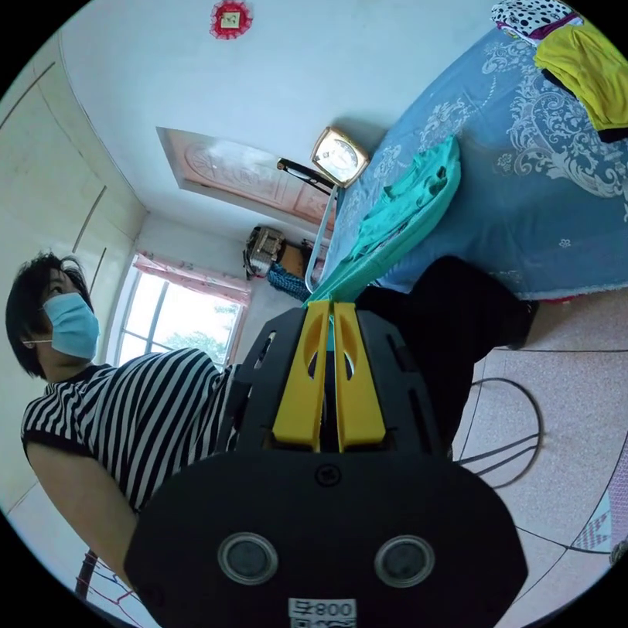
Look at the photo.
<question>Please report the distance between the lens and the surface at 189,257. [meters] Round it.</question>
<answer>3.19 m</answer>
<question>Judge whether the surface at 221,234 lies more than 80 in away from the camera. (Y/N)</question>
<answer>Y</answer>
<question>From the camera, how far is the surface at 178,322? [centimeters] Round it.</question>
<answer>337 cm</answer>
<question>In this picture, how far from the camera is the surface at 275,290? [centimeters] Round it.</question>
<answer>361 cm</answer>
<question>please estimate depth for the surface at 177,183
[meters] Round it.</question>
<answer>2.11 m</answer>
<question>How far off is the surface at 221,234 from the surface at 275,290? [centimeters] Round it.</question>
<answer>133 cm</answer>
